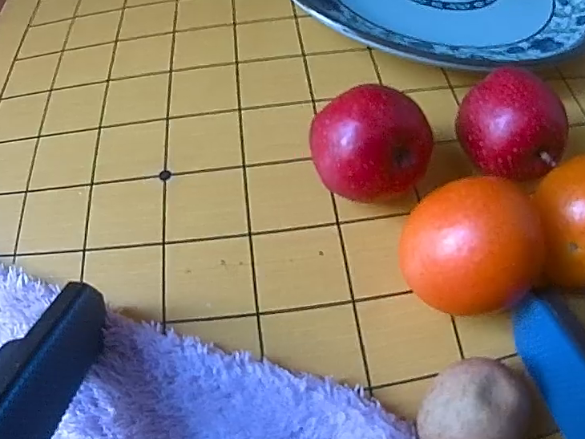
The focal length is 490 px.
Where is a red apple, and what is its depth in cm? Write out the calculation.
Position in the image: (371, 138)
Edge pixels: (316, 171), (425, 116)
Apparent size = √((425 − 316)² + (171 − 116)²) = 122 px
Real size ≈ 3.0 cm
Depth = focal length × real size ÷ apparent size = 490 × 3.0 ÷ 122 = 12.0 cm
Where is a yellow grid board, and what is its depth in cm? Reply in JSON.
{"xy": [127, 145], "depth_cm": 14.7}
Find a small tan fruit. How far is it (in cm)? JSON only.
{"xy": [474, 413], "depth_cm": 7.9}
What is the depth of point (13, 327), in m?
0.101
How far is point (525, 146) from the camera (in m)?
0.117
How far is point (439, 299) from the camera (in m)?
0.098
